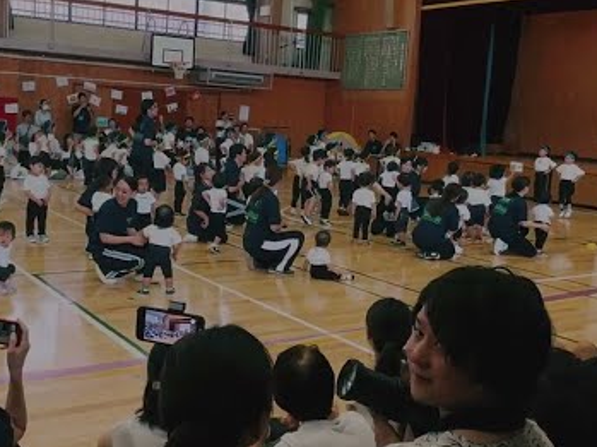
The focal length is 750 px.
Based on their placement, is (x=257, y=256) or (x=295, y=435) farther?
(x=257, y=256)

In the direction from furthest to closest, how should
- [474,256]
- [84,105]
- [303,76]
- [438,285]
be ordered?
[303,76]
[84,105]
[474,256]
[438,285]

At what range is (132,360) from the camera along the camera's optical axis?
14.7ft

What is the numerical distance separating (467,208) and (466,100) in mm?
8291

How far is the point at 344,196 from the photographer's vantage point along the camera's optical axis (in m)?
11.6

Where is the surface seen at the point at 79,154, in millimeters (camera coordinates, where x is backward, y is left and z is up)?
(-13417, 4049, 1262)

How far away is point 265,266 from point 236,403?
19.5 feet

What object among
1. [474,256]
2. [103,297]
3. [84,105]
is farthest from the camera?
[84,105]

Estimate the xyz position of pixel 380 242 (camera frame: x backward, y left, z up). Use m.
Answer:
(-9.52, -1.01, -0.23)

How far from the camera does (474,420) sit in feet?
4.04

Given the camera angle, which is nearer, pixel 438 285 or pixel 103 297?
pixel 438 285

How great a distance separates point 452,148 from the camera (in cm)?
1768

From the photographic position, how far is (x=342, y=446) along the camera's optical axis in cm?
189

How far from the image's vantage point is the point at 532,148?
710 inches

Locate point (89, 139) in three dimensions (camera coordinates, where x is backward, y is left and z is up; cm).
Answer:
(-1243, 357, 143)

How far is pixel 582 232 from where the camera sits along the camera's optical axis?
1146cm

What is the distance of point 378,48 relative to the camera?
728 inches

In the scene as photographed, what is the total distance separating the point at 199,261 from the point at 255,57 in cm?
1256

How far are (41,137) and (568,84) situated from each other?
37.4 ft

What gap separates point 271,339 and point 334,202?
816 cm

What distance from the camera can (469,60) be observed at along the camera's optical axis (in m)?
17.4

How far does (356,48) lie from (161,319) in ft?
58.2

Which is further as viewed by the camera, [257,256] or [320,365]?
[257,256]
